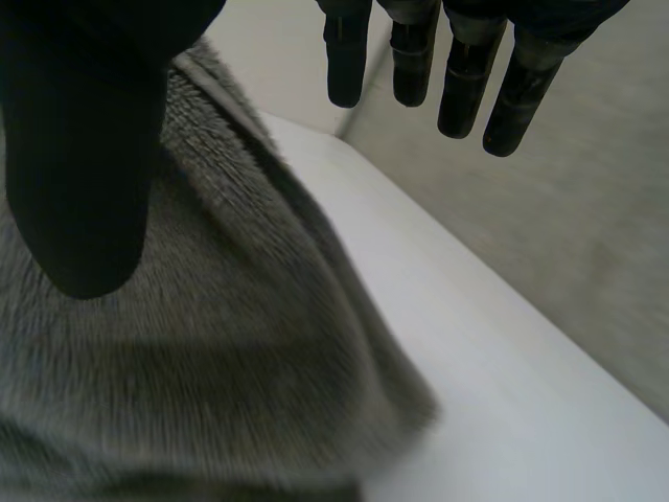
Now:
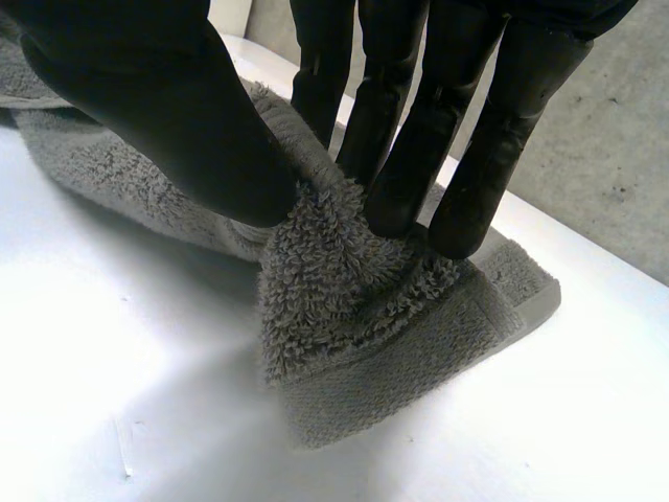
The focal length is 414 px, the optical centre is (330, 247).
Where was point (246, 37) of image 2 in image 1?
[341, 138]
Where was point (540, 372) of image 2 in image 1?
out of view
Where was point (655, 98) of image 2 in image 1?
out of view
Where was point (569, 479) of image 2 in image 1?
out of view
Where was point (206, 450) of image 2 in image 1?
out of view
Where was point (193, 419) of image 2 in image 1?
out of view
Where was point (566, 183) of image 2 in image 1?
[660, 361]
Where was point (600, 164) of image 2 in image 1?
out of view
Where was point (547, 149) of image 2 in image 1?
[639, 313]
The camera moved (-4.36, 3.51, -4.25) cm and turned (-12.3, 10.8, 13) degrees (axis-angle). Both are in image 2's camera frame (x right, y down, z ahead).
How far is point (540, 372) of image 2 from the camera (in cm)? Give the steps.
Match in image 1: out of view, so can't triangulate
Estimated depth ≈ 26.4 cm
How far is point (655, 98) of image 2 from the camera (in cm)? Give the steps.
Match in image 1: out of view, so can't triangulate
Estimated depth ≈ 50.5 cm
